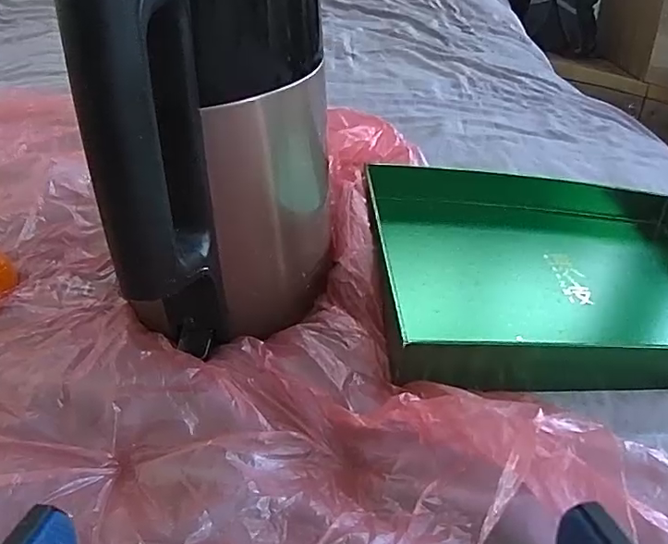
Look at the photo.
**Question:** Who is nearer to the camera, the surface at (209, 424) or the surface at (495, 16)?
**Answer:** the surface at (209, 424)

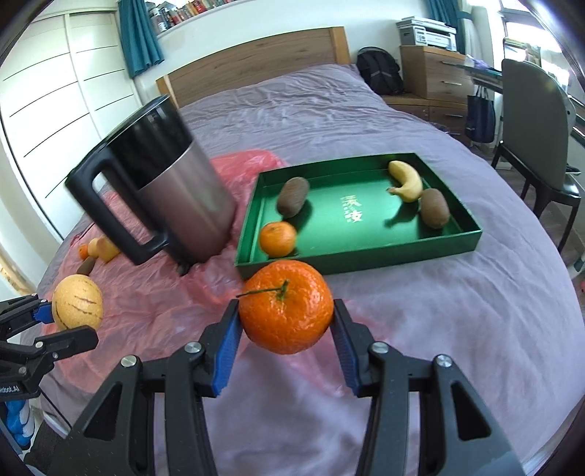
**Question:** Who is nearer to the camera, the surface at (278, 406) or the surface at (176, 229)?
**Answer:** the surface at (278, 406)

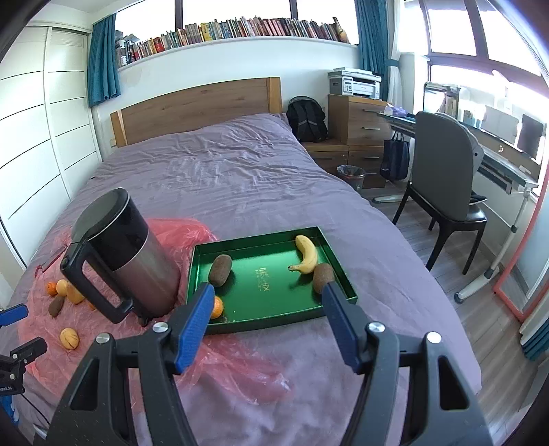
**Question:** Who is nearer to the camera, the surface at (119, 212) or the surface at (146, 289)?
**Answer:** the surface at (119, 212)

